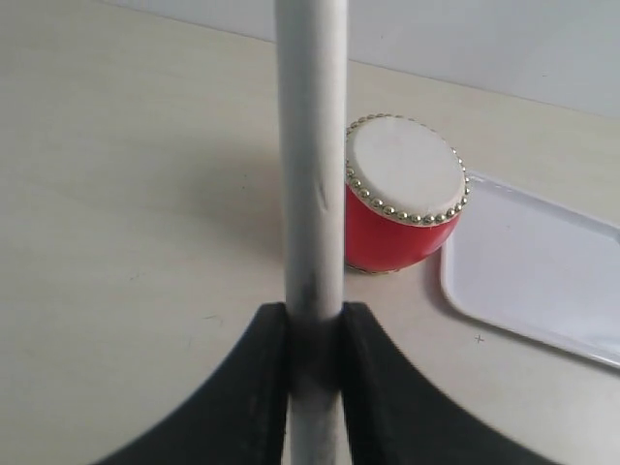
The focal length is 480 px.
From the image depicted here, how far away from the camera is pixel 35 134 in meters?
0.453

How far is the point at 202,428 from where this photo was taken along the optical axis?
2.66 inches

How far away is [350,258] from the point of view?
0.438 m

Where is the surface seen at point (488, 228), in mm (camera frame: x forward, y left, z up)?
(539, -203, -19)

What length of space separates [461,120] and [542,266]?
220 mm

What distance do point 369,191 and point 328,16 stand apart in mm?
302

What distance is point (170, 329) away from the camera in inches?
15.17

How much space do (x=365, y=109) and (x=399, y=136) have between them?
18.8 centimetres

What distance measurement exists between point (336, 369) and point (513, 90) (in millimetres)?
685

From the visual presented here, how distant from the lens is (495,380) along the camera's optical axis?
1.434ft

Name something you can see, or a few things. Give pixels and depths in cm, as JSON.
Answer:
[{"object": "flat white plastic tray", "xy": [542, 262], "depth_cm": 53.2}, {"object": "pale wooden table", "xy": [127, 193], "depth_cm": 44.4}, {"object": "small glossy red drum", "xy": [403, 183], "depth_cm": 39.2}]

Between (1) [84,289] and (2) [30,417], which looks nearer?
(2) [30,417]

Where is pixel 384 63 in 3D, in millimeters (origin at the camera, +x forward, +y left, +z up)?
(656, -104, 202)

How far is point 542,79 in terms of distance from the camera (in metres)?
0.679

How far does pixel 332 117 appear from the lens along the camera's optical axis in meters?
0.091

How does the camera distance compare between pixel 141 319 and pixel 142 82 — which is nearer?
pixel 141 319

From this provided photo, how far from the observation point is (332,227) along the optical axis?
9.8 centimetres

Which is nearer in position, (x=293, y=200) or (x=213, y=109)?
(x=293, y=200)
